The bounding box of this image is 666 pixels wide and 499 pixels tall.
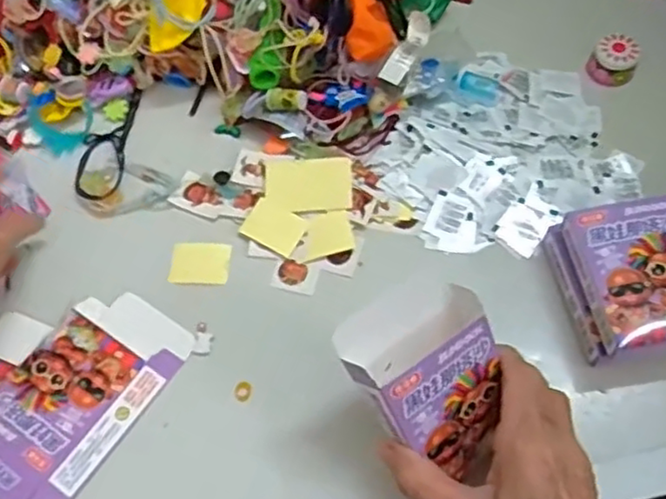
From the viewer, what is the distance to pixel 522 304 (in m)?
0.44

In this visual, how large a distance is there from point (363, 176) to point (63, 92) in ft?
0.79

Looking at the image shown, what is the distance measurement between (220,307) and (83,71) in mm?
225

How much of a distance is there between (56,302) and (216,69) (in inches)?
7.93

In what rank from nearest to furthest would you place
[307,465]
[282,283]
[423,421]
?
[423,421], [307,465], [282,283]

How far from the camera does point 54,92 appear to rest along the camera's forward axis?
1.677ft

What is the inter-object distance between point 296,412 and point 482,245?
16.6 centimetres

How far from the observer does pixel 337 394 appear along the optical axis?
0.42 metres

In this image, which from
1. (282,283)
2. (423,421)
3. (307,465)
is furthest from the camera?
(282,283)

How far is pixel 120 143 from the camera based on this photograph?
510 millimetres

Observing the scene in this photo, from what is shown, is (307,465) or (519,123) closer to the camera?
(307,465)

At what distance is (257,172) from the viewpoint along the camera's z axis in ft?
1.59

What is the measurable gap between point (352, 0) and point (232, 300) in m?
0.23

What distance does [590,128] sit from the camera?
492 millimetres

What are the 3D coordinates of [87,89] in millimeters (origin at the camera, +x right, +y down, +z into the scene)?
(-189, -123, 519)

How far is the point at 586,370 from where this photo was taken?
0.41 m

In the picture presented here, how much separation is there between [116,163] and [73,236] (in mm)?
66

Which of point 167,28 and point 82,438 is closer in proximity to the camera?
point 82,438

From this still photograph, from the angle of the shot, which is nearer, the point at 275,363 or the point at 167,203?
the point at 275,363

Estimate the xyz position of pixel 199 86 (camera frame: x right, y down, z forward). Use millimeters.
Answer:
(-104, -127, 524)

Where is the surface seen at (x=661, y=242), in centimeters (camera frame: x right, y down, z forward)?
(19.4, -0.4, 39.9)

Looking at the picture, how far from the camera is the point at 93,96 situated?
517mm

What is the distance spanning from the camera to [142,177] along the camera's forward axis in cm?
49.4
